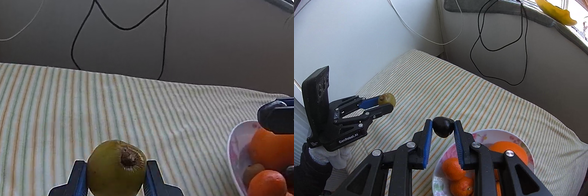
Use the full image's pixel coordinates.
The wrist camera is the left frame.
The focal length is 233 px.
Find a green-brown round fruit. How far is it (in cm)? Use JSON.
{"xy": [117, 172], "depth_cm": 11.0}
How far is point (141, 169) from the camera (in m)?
0.114
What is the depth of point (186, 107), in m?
0.310
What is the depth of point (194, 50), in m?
0.542
